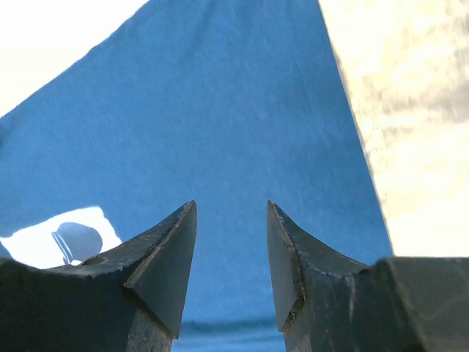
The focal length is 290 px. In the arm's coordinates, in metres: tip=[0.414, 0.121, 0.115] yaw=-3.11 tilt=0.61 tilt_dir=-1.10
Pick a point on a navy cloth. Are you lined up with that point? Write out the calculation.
Navy cloth: pixel (212, 103)
Where the gripper would land if it went straight down: (269, 158)
Error right in the picture ~ -0.049 m
Error up in the picture ~ 0.045 m
Picture right, in the arm's axes = (cos(yaw), sin(yaw)) = (cos(-3.11), sin(-3.11)) = (-1.000, -0.032)
Picture up, in the arm's axes = (-sin(yaw), cos(yaw)) = (0.032, -1.000)
Move = error right * picture right + error up * picture up = -0.049 * (-1.000, -0.032) + 0.045 * (0.032, -1.000) = (0.050, -0.043) m
New position = tip + move = (0.414, 0.121) + (0.050, -0.043) = (0.464, 0.078) m
Length of the move = sqrt(0.050**2 + (-0.043)**2) = 0.066 m
Lined up (within 0.02 m)? 0.066 >= 0.02, so no
